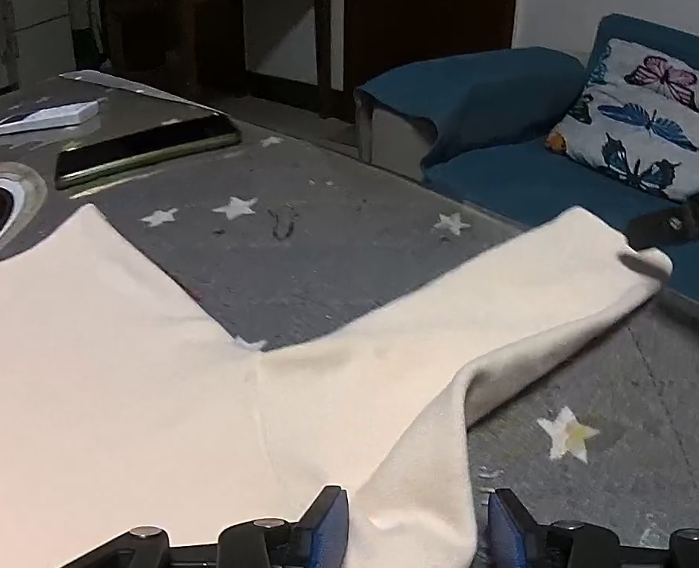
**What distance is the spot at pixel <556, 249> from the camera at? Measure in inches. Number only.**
11

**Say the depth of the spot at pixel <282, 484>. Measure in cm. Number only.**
18

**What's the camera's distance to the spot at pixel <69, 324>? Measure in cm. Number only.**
26

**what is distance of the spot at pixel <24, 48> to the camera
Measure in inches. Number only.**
140

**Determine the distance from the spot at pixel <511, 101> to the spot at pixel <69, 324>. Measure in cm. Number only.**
123

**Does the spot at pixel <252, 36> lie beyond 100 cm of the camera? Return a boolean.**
True

